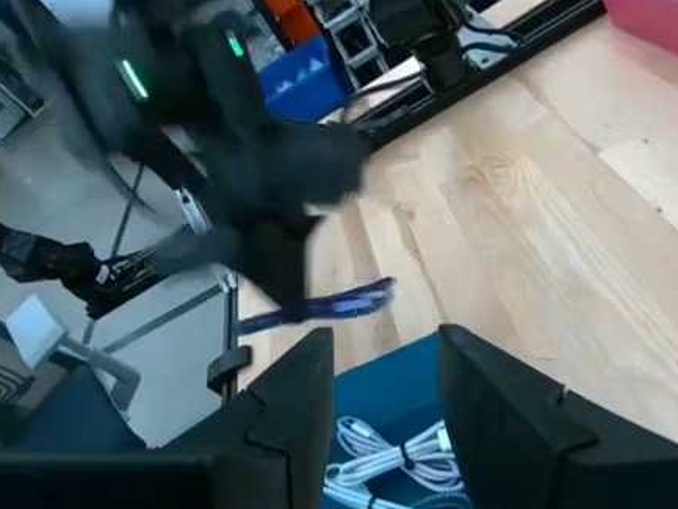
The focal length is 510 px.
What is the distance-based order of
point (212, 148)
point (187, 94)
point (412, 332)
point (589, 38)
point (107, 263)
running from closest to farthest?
point (187, 94), point (212, 148), point (412, 332), point (589, 38), point (107, 263)

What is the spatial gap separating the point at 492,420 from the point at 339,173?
250mm

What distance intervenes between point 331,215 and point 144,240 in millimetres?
2639

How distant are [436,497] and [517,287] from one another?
184mm

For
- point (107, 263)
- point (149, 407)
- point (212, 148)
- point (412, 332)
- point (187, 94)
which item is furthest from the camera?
point (149, 407)

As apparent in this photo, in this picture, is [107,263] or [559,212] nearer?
[559,212]

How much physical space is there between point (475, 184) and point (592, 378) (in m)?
0.251

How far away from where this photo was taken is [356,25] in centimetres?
220.1

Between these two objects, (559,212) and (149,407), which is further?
(149,407)

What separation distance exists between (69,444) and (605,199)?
119.2cm

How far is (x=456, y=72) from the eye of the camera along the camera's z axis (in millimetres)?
637

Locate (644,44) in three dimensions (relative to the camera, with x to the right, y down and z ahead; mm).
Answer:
(323, -222, 539)

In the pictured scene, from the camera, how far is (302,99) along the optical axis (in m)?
2.328

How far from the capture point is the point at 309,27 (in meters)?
2.576

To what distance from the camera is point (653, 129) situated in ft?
1.508

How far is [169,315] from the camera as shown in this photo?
7.735ft

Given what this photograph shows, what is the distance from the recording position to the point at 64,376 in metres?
1.341

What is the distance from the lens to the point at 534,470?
6.4 cm

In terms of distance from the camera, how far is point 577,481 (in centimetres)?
5.5

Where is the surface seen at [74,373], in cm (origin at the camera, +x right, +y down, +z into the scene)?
(-69.6, 31.3, 131.9)

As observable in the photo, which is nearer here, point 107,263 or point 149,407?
point 107,263

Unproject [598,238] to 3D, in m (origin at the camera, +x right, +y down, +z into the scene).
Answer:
(0.213, -0.013, 0.418)

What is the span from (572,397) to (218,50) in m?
0.289
